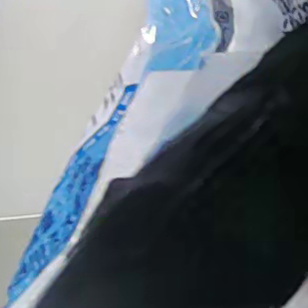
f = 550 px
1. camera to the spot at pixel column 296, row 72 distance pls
7.7 centimeters
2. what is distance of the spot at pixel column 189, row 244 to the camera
6.9 centimeters
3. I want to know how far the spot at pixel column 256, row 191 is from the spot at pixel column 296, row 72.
1.9 centimeters
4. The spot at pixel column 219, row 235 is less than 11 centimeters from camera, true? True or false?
true
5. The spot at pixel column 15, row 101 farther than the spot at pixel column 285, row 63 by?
94.6 centimeters
